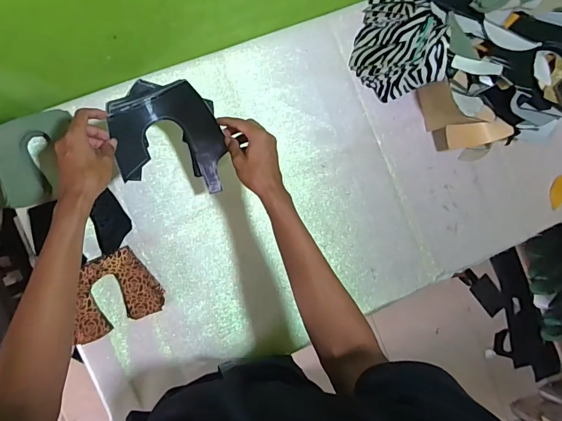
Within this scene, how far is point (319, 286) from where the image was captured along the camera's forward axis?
50.5cm

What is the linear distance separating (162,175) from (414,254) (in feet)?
1.775

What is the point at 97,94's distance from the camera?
2.168ft

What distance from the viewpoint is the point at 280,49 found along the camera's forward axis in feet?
2.527

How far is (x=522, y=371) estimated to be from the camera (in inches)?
68.17

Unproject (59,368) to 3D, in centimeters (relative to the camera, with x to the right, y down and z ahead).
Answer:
(-24.3, 17.4, 40.4)

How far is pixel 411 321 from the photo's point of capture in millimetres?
1633

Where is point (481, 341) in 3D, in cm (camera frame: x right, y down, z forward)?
(83.0, 54.9, 170.4)

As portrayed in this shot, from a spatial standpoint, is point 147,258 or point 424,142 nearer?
point 147,258

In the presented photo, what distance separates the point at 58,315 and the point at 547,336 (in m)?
1.699

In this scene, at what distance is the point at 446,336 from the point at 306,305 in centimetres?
135.8

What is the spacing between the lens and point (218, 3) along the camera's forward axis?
0.575 metres

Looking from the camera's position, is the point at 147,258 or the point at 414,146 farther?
the point at 414,146

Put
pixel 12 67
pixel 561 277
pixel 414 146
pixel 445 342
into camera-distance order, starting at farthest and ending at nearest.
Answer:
pixel 445 342
pixel 561 277
pixel 414 146
pixel 12 67

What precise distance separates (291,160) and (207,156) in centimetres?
20.4

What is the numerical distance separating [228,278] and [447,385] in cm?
43.6

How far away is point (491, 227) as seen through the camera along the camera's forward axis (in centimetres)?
88.9

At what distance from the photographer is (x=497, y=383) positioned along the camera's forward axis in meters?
1.689

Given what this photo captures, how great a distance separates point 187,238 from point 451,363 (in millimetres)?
1385

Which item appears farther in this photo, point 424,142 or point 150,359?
point 424,142

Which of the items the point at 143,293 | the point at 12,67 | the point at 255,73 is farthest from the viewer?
the point at 255,73

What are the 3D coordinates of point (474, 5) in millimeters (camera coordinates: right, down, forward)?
(367, -391, 778)

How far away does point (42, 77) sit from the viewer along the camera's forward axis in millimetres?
538
